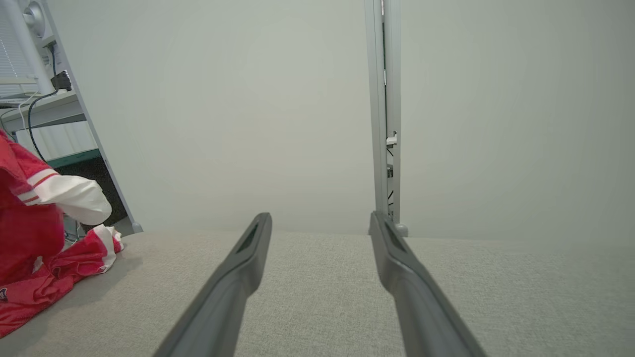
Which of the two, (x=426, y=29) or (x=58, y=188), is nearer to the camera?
(x=58, y=188)

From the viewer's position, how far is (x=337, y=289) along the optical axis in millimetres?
296

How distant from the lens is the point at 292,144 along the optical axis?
68.2 cm

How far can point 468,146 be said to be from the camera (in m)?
0.565

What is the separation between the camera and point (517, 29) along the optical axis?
1.513 ft

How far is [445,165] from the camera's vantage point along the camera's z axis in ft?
1.957

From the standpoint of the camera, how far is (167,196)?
0.882 m

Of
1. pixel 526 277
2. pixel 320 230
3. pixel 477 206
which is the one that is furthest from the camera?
pixel 320 230

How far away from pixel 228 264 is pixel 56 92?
1.544 meters

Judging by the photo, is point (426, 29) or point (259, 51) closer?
point (426, 29)

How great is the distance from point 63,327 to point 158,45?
721mm

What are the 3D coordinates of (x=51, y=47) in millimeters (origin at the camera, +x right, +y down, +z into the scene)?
(-1142, -643, 978)

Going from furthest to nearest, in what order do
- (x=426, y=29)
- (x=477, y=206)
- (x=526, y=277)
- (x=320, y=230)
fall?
(x=320, y=230) > (x=477, y=206) > (x=426, y=29) > (x=526, y=277)

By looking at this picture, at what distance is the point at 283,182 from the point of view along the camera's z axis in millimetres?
734

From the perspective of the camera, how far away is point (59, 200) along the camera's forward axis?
0.315 m

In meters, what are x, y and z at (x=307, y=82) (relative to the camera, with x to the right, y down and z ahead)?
(-0.025, -0.288, 0.612)

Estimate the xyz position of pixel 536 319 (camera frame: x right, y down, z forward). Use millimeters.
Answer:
(209, 116, 224)

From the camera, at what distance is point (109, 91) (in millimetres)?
783

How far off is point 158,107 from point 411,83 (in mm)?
741

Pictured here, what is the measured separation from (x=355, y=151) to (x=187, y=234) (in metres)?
0.449

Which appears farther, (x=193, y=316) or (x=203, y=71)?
(x=203, y=71)

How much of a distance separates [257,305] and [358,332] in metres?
0.122

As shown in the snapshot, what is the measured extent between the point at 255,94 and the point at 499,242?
2.084ft
